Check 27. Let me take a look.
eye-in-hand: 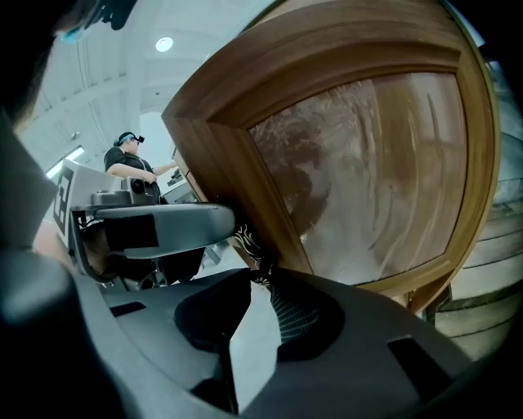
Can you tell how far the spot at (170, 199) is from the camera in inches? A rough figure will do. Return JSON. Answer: {"value_in": 33}
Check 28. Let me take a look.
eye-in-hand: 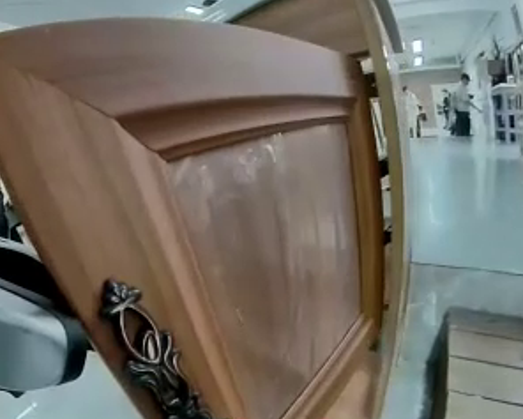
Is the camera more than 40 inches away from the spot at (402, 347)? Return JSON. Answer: {"value": false}
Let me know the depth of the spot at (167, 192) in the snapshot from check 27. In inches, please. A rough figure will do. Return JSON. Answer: {"value_in": 32}
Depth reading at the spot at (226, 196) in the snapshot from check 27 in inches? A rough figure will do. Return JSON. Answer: {"value_in": 4}
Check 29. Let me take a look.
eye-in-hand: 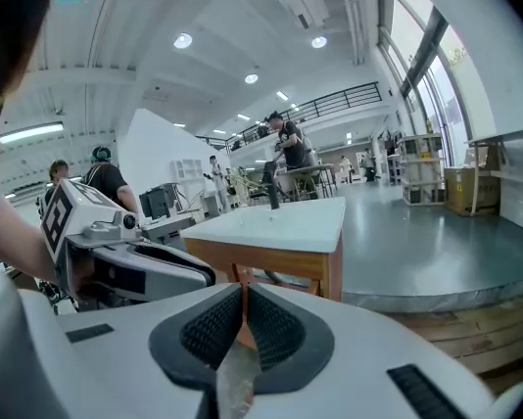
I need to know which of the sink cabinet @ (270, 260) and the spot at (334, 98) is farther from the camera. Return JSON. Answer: {"value": "spot at (334, 98)"}
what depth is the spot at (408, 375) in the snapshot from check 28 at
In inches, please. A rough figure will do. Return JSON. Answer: {"value_in": 25}
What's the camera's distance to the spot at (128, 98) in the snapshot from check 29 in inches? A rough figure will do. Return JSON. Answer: {"value_in": 55}
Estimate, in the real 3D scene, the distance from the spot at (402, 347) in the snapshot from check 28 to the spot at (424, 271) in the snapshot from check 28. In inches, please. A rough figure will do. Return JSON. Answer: {"value_in": 10}
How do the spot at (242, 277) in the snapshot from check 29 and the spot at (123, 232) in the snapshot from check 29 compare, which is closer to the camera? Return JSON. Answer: {"value": "spot at (123, 232) in the snapshot from check 29"}
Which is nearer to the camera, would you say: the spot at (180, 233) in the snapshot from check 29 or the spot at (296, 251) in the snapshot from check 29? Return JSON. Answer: {"value": "spot at (296, 251) in the snapshot from check 29"}
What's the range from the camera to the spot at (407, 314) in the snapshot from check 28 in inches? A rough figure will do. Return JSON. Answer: {"value_in": 26}
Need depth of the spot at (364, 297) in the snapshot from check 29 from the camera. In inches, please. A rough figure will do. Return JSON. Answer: {"value_in": 24}
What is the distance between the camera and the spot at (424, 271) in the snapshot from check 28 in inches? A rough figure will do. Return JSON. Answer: {"value_in": 24}
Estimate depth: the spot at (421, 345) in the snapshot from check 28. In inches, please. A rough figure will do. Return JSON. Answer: {"value_in": 26}
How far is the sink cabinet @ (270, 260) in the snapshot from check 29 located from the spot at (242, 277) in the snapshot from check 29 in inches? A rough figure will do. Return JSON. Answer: {"value_in": 8}
